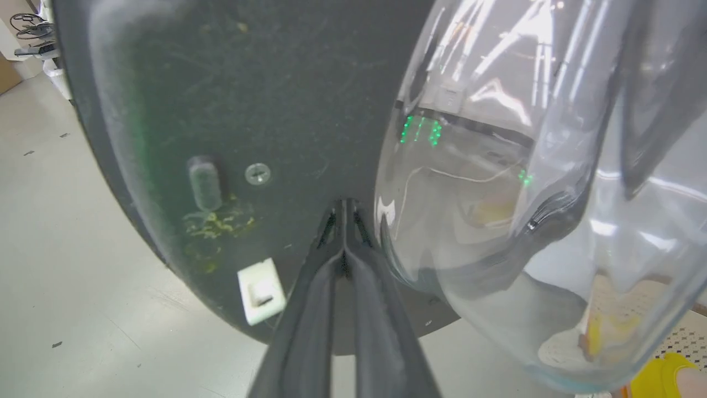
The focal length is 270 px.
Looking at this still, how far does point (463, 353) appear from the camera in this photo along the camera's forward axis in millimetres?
508
